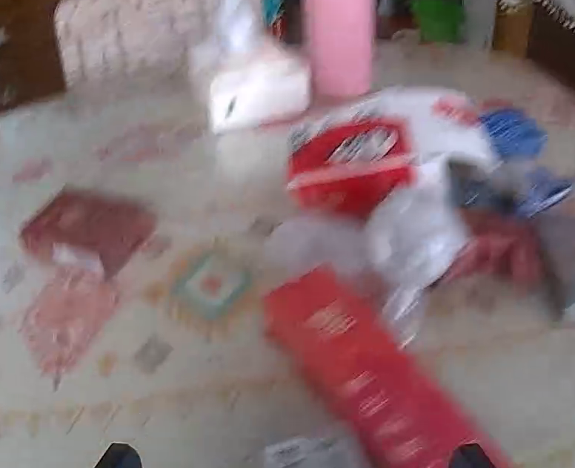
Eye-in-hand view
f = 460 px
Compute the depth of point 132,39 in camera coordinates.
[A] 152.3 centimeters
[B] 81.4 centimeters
[B] 81.4 centimeters
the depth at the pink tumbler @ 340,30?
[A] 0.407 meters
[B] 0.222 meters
[A] 0.407 meters
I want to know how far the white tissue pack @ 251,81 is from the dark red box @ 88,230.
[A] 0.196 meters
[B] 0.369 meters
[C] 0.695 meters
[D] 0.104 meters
[A] 0.196 meters
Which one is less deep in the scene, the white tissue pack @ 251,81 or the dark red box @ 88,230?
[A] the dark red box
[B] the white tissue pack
[A] the dark red box
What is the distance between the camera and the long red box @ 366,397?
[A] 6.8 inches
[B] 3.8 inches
[A] 6.8 inches
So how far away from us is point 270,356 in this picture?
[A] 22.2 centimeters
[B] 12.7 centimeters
[A] 22.2 centimeters
